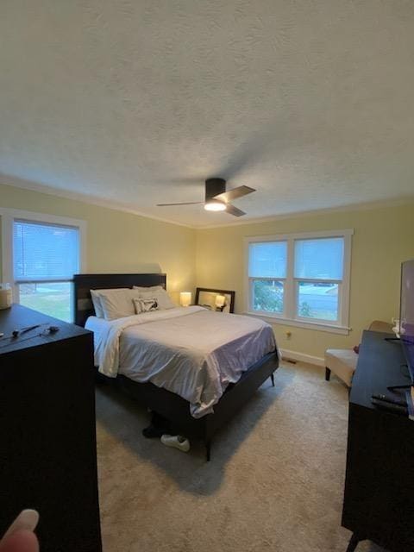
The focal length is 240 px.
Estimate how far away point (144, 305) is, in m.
3.507
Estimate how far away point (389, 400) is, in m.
1.198
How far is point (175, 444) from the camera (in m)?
2.067
